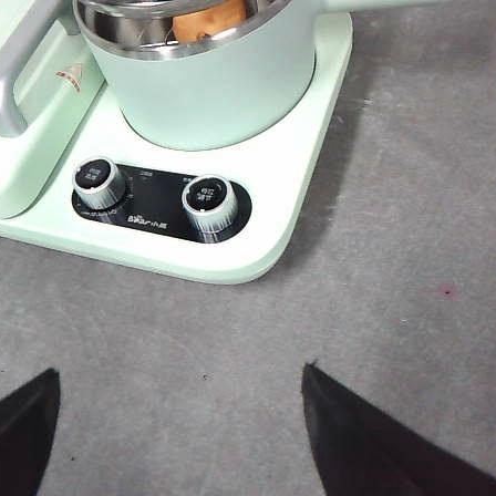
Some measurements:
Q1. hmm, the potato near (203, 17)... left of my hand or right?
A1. Right.

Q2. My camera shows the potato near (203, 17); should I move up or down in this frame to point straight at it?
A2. Up.

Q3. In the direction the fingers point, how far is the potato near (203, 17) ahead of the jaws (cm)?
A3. Roughly 20.9cm.

